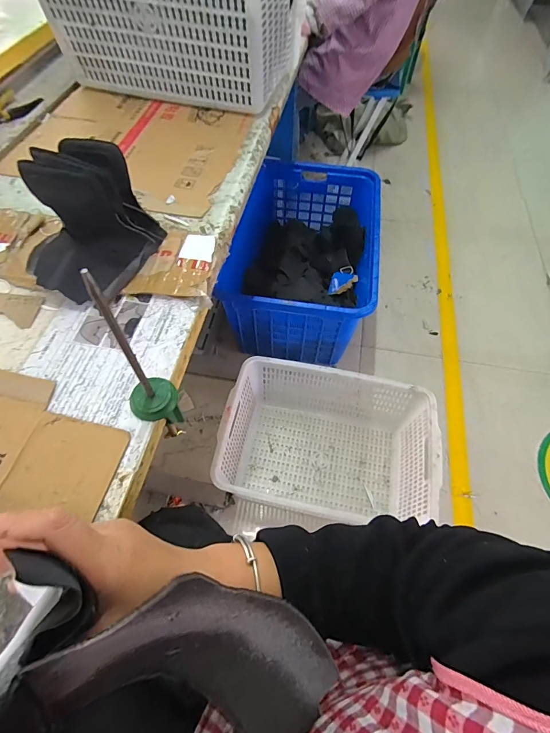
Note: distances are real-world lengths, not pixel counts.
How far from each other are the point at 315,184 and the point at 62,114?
3.067 ft

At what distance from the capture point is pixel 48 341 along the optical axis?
1.814ft

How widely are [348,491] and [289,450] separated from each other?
0.224 meters

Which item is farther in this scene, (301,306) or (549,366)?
(549,366)

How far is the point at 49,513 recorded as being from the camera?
217 millimetres

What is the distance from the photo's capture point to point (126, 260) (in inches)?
25.02

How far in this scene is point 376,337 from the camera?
4.812ft

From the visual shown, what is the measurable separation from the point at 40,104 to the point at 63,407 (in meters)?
0.881

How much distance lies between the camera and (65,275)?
0.576 meters

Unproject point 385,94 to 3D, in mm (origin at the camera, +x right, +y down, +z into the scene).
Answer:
(465, -1140, 1547)

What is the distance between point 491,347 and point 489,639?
1645 mm

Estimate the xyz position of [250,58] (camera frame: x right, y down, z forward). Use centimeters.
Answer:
(-5.4, -68.0, 81.3)

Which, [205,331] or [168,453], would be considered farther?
[205,331]

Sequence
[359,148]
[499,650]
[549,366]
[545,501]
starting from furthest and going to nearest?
[359,148] → [549,366] → [545,501] → [499,650]

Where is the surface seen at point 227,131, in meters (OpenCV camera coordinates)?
(-0.114, -0.564, 0.886)

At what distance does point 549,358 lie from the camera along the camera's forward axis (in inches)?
58.95

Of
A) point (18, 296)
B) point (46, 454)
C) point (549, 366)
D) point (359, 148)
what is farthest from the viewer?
point (359, 148)

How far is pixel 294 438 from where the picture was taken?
124.4 centimetres

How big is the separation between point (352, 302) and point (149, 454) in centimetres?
98.5

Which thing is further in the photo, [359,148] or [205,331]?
[359,148]

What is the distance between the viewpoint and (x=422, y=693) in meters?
0.197

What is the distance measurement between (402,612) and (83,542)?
23.3cm

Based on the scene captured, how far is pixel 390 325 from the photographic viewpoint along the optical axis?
58.32 inches
